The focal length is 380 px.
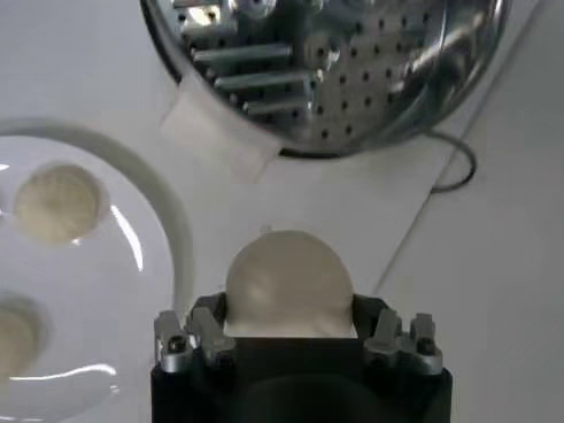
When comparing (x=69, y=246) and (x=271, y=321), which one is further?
(x=69, y=246)

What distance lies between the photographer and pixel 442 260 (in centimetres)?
57.3

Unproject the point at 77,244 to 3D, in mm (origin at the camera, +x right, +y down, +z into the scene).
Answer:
(-241, 39, 433)

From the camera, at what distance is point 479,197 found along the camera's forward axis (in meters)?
0.589

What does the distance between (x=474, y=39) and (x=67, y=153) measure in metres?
0.421

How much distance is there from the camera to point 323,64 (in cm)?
34.5

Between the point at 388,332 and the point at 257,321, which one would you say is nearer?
the point at 388,332

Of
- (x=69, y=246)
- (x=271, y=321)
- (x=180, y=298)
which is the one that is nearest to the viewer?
(x=271, y=321)

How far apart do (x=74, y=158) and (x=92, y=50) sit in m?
0.129

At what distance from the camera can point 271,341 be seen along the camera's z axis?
163mm

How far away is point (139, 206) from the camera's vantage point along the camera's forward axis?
0.428 meters

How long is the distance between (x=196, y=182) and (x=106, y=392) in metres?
0.280

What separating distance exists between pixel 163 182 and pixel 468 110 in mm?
458

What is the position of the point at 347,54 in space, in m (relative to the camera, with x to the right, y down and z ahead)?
(0.060, -0.145, 0.349)

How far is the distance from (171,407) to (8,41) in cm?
46.1

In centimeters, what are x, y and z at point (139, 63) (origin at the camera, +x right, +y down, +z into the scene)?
(-17.1, -17.6, 44.3)

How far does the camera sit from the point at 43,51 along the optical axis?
414 millimetres

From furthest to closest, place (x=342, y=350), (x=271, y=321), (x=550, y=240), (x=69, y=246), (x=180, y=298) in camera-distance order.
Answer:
(x=550, y=240)
(x=180, y=298)
(x=69, y=246)
(x=271, y=321)
(x=342, y=350)

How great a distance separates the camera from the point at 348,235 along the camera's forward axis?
0.529m

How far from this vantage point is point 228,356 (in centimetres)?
14.7

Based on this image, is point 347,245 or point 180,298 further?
point 347,245

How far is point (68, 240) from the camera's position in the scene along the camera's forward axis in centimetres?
42.8

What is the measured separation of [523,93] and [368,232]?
0.337 metres
